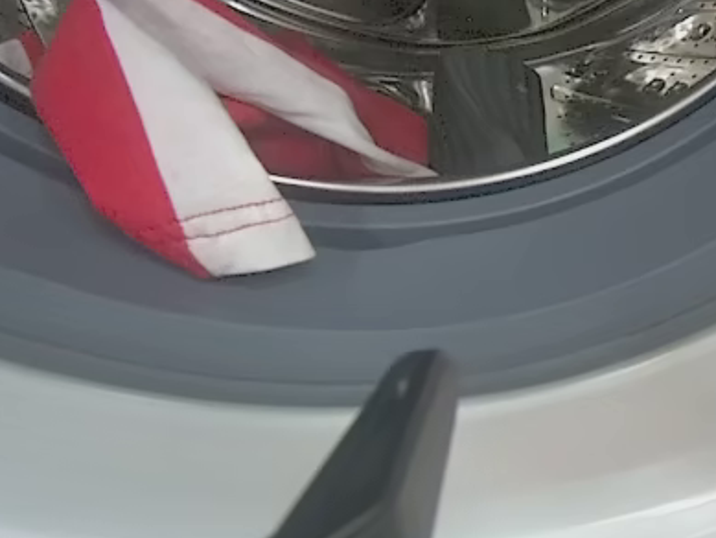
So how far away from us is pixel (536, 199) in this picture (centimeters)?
24.7
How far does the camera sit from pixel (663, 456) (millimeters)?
258
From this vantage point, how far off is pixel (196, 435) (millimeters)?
261
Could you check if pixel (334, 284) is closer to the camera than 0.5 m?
Yes.
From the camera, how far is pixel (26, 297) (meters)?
0.227
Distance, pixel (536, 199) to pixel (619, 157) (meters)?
0.026
